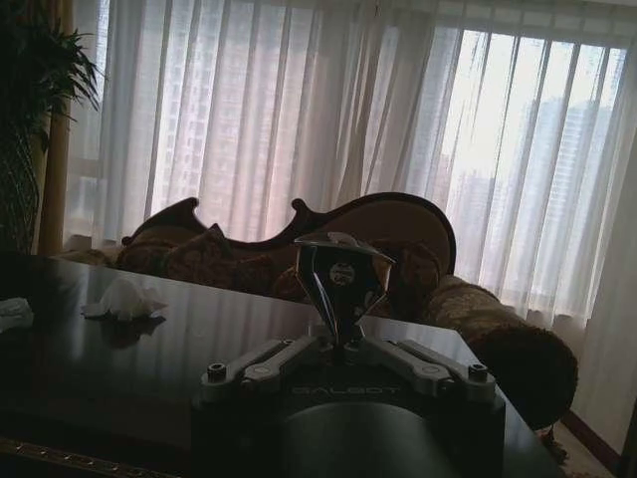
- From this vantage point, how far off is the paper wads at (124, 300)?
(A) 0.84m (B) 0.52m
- B
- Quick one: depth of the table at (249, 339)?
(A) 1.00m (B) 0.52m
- B
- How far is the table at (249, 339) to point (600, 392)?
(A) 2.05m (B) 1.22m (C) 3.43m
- A
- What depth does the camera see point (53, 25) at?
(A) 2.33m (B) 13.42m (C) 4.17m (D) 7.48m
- A
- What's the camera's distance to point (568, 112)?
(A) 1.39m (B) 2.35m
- B
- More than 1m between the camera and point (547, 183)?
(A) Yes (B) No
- A
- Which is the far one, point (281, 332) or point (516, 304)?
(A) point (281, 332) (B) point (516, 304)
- B
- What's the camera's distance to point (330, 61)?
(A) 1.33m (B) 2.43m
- B
